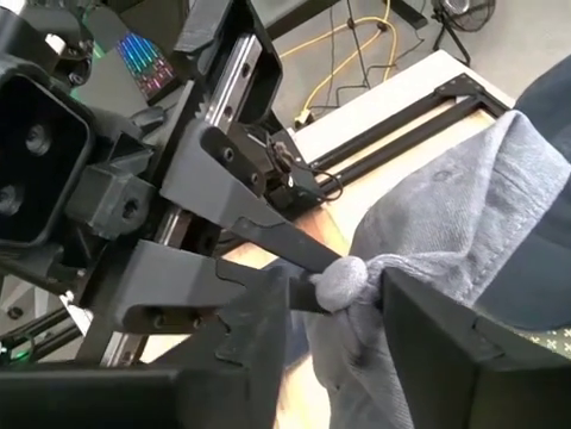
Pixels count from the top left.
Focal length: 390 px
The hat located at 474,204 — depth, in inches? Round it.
5 in.
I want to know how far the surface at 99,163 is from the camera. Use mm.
129 mm.
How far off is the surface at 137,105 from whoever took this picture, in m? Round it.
0.97 m.
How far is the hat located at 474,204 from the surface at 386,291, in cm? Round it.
5 cm.
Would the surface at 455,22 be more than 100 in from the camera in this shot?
No.
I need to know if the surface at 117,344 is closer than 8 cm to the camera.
No.
